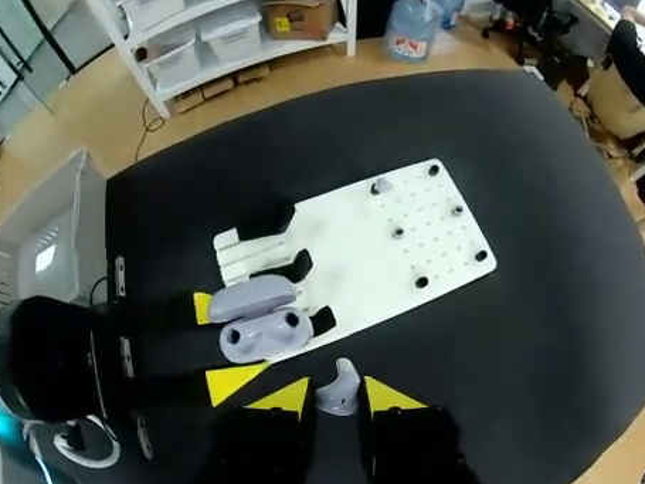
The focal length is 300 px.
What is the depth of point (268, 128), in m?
0.38
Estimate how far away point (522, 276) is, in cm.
32.2
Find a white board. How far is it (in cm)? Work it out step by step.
Pixel: (366, 274)
Opposite edges: (330, 194), (379, 321)
Size in pixels = √((379 - 330)² + (321 - 194)²) = 136 px
Physical size ≈ 15.4 cm
Distance from the camera = focal length · physical size / size in pixels = 300 · 15.4 / 136 = 34.0 cm
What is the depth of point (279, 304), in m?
0.15
